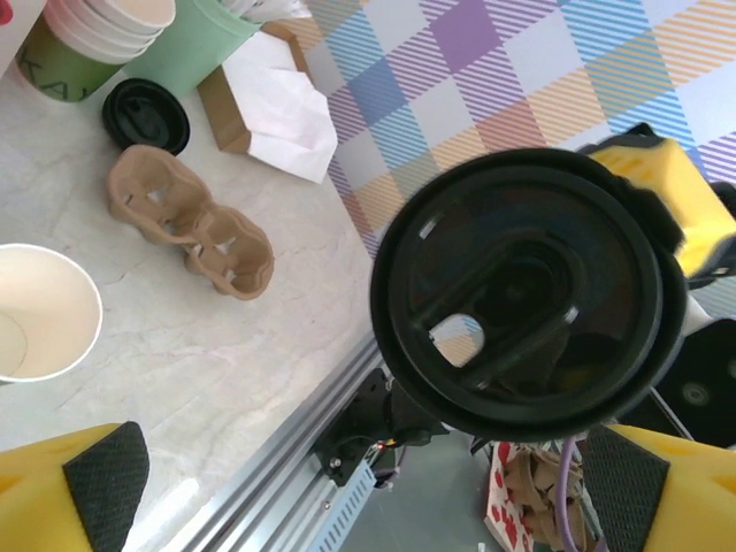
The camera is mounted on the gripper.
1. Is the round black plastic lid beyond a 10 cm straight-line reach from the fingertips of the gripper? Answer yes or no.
no
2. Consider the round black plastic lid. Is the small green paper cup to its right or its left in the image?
left
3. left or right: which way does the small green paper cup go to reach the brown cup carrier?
right
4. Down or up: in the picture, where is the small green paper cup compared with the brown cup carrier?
down
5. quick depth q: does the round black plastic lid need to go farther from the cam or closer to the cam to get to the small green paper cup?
farther
